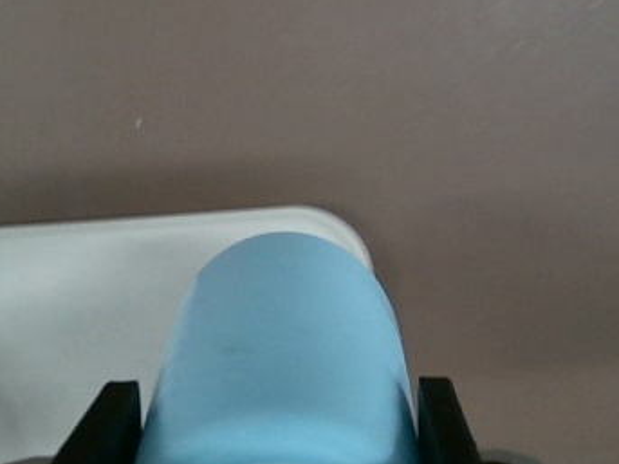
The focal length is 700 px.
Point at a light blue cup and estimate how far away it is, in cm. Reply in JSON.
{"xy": [278, 454], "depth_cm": 11.0}
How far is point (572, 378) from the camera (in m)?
0.326
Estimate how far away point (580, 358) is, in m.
0.326
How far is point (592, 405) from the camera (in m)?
0.328
